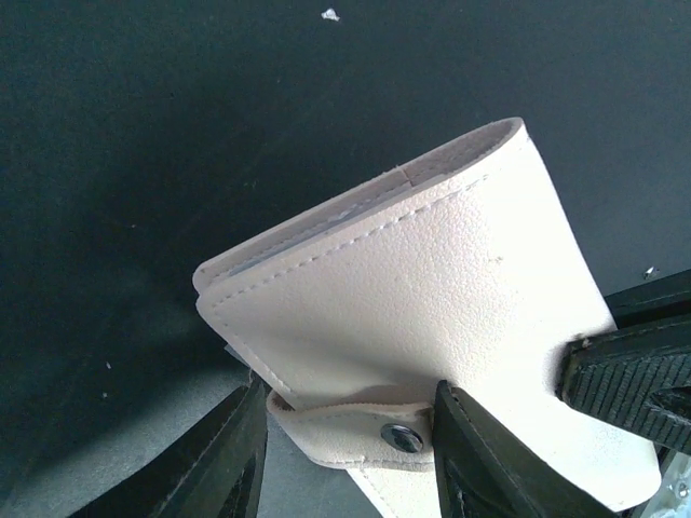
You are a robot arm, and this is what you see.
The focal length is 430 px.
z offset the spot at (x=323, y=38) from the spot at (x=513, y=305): 0.062m
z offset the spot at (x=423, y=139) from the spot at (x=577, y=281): 0.086m
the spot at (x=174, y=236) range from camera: 0.119m
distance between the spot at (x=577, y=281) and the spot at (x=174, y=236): 0.100m
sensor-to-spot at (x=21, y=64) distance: 0.100m
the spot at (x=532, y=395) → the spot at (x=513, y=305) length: 0.024m
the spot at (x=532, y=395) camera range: 0.090m
